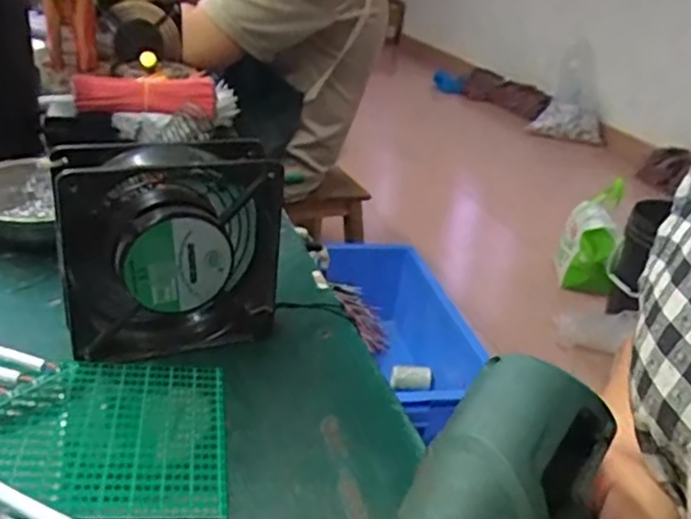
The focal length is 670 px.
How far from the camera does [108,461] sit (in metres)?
0.314

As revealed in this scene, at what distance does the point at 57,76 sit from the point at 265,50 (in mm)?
473

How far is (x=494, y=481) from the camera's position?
0.173 m

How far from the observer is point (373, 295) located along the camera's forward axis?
4.397 ft

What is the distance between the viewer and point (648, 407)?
0.706 ft

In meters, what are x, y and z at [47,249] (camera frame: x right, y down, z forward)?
(-0.220, -0.007, 0.494)

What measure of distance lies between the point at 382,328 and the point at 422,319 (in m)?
0.084

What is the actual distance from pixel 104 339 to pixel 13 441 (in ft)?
0.263

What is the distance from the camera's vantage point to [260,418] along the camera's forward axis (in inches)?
14.17

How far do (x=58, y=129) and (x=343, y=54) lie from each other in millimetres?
673

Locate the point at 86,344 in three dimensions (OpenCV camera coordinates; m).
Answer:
(-0.145, 0.048, 0.376)

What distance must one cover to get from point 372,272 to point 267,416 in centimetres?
97.7

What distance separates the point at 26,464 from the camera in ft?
0.996

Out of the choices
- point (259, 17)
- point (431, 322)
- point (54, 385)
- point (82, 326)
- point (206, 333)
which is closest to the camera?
point (54, 385)

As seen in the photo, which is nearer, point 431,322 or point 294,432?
point 294,432

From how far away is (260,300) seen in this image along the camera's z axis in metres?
0.418

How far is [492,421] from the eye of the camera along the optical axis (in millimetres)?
184

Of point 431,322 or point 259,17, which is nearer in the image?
point 259,17

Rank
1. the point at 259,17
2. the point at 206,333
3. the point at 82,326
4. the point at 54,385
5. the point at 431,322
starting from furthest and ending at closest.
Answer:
the point at 431,322
the point at 259,17
the point at 206,333
the point at 82,326
the point at 54,385

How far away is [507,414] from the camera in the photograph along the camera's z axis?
0.185 metres

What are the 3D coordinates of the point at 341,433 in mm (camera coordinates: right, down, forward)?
(-2, 92, 356)

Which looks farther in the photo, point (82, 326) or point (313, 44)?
point (313, 44)

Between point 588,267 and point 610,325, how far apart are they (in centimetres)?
45.7
